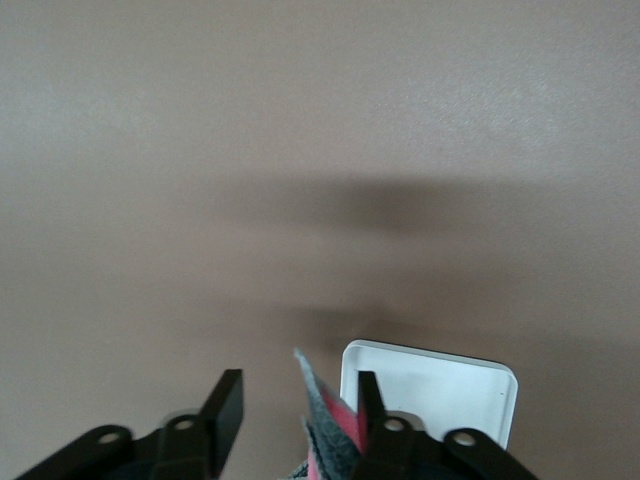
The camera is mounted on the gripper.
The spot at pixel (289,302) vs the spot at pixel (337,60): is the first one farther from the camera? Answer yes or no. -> yes
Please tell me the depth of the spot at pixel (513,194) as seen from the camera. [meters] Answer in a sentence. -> The distance from the camera to the spot at pixel (513,194) is 0.203 meters.
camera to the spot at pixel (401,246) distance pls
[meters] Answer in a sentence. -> From the look of it, the spot at pixel (401,246) is 0.225 meters from the camera.
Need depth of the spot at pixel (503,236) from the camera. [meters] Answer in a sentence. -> The spot at pixel (503,236) has a depth from the camera of 0.209 meters.
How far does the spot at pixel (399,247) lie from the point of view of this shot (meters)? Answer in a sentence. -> The camera depth at the spot at pixel (399,247) is 0.226 meters.
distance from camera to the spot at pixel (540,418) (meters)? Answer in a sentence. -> The image puts the spot at pixel (540,418) at a depth of 0.225 meters.
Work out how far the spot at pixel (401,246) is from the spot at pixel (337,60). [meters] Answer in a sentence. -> Taking depth into account, the spot at pixel (401,246) and the spot at pixel (337,60) are 0.110 meters apart.
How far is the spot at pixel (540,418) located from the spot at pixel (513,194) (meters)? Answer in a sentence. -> Taking depth into account, the spot at pixel (540,418) and the spot at pixel (513,194) are 0.133 meters apart.
